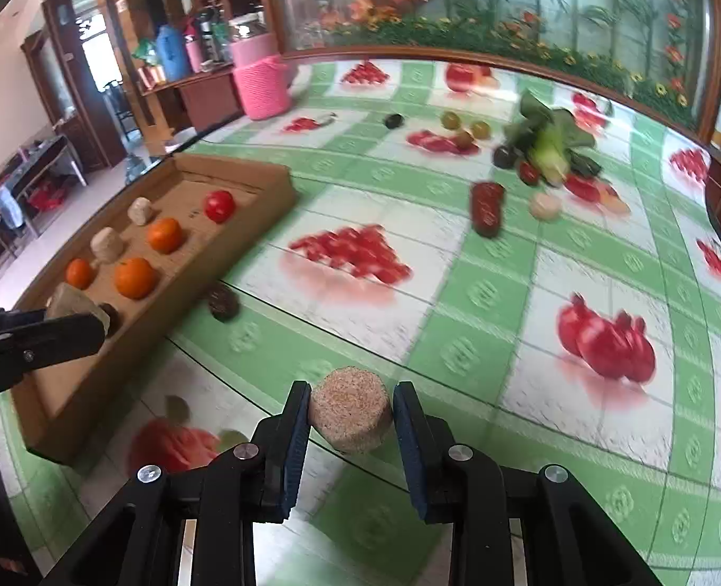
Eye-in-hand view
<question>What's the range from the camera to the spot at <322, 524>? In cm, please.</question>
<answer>12.3 centimeters</answer>
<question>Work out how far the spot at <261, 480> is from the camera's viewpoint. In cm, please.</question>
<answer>6.8 centimeters</answer>
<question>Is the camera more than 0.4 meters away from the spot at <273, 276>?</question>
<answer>nope</answer>
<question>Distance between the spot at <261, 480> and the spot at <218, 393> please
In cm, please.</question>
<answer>11.8 centimeters</answer>
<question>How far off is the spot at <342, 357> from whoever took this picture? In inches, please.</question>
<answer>7.1 inches</answer>
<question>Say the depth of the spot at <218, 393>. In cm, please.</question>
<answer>17.0 centimeters</answer>
